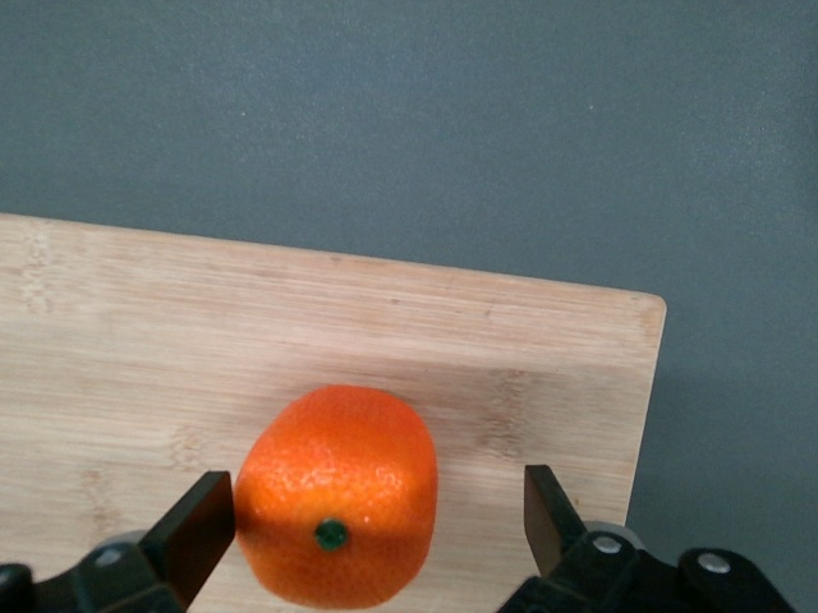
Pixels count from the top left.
| gripper-frame up/down to the orange | 0.015 metres up. |
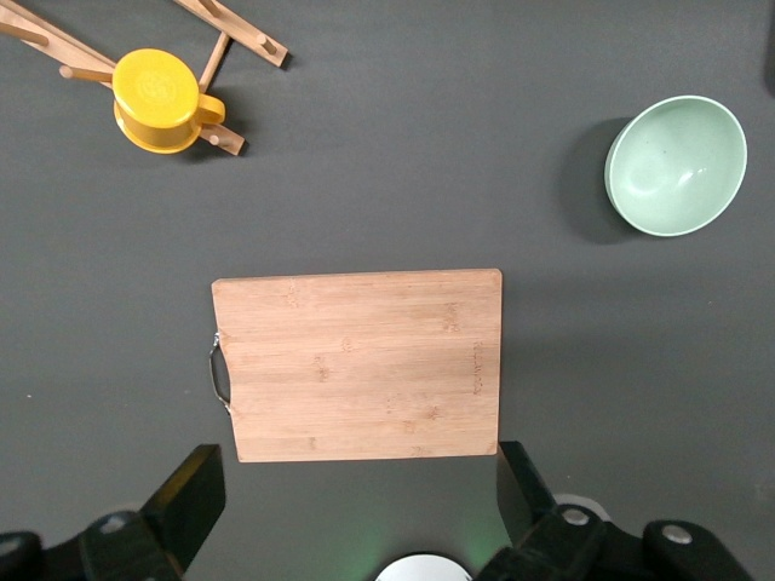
| gripper-frame up/down to the yellow cup | 0.206 metres up. |
